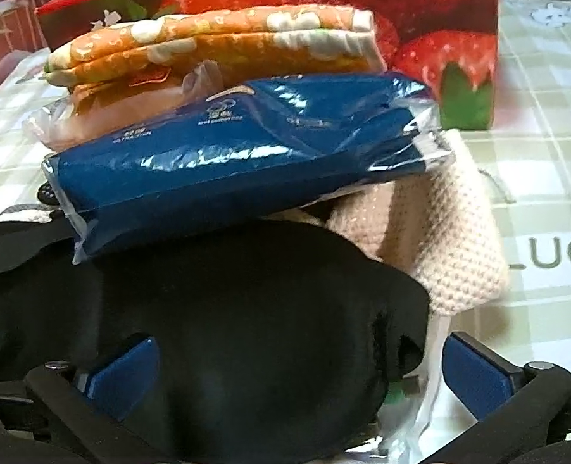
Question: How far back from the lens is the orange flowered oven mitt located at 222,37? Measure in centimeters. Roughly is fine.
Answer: 19 centimeters

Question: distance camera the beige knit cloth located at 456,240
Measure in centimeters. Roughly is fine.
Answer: 17 centimeters

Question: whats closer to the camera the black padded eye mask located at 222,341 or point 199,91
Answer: the black padded eye mask located at 222,341

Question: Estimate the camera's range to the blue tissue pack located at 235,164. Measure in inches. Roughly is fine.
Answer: 6 inches

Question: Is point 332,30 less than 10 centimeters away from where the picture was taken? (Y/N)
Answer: N

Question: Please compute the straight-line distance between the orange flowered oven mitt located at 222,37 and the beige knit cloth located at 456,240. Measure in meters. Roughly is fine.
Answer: 0.13 meters

